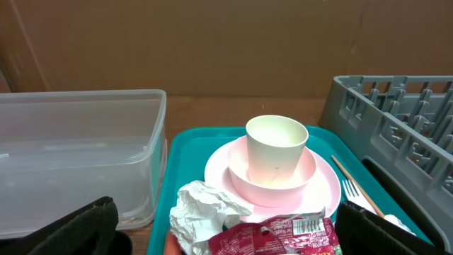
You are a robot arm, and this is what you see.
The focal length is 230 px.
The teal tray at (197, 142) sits 428 mm from the camera.
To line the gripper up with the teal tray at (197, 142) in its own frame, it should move 56 mm left and 139 mm down.
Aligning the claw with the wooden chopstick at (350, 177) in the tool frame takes 187 mm right and 148 mm down.
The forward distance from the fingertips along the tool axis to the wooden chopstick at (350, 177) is 209 mm.
